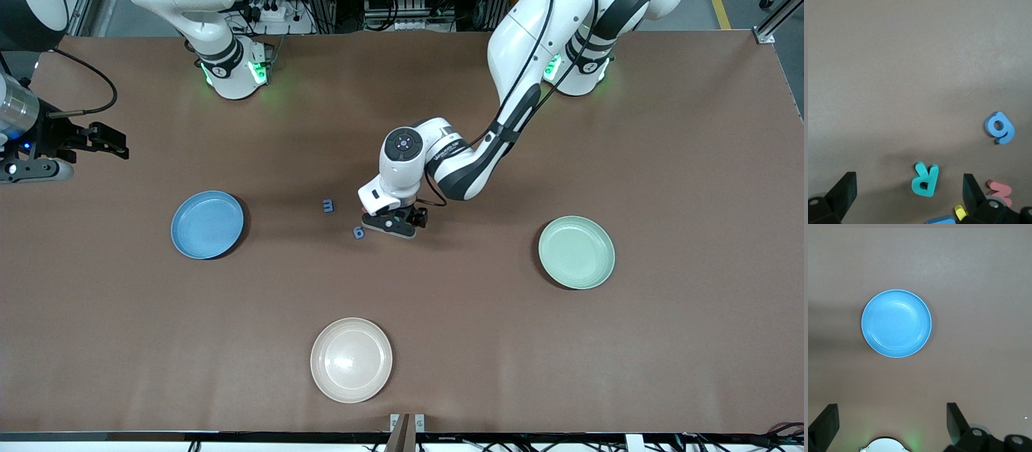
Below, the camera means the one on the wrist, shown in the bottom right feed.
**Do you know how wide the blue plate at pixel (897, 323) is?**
7.8 in

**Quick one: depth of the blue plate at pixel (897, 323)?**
21.0 in

